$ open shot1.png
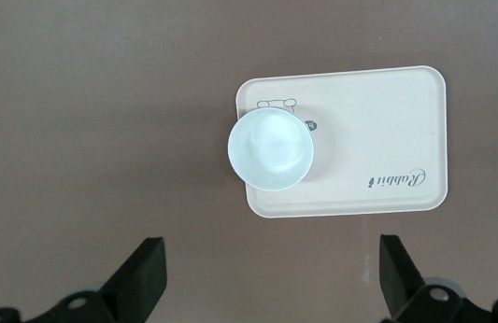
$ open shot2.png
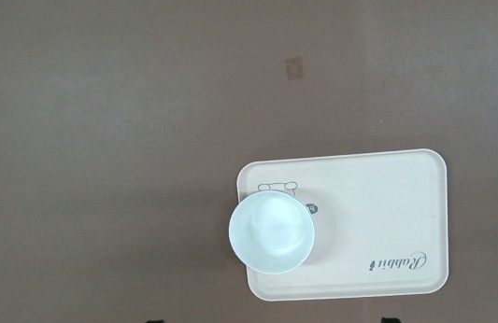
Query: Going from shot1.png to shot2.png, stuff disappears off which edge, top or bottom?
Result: bottom
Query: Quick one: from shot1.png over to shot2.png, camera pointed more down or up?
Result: up
